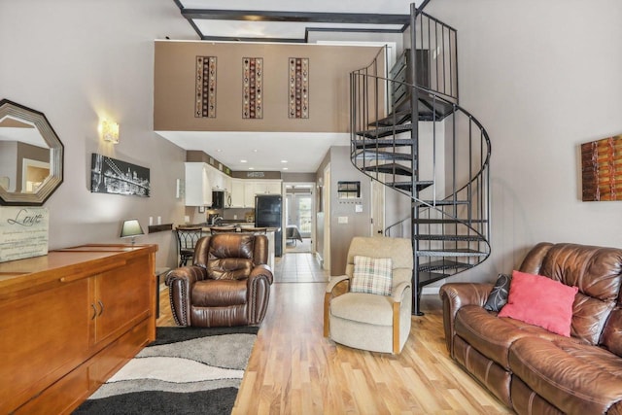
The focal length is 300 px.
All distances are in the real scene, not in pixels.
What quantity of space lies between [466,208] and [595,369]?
265cm

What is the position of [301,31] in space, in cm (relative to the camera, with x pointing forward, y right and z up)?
(580, -18, 344)

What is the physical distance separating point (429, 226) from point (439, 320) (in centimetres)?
145

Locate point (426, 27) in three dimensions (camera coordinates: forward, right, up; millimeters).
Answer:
(5020, 1949, 3042)

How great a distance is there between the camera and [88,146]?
9.87 ft

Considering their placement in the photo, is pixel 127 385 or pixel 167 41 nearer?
pixel 127 385

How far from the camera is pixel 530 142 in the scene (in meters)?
2.91

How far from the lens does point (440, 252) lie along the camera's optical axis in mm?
3432

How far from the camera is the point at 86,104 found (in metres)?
2.93

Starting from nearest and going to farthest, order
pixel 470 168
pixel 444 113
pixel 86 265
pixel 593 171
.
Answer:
pixel 86 265, pixel 593 171, pixel 470 168, pixel 444 113

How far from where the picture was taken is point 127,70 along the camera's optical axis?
368 cm

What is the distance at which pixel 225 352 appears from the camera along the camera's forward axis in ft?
8.50

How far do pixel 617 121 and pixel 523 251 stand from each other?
4.47ft

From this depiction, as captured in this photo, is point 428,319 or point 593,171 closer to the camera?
point 593,171

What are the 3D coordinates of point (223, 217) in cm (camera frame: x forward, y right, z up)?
(864, -256, -28)

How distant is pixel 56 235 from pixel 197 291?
130 centimetres

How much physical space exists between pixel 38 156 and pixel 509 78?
4.47 meters

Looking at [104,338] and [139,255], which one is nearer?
[104,338]

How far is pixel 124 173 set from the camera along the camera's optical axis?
3625 mm

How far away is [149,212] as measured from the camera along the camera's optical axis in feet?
14.1

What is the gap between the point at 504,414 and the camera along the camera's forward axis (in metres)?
1.86

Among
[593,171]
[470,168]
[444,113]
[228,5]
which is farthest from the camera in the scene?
[228,5]

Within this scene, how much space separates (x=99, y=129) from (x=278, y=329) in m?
2.85
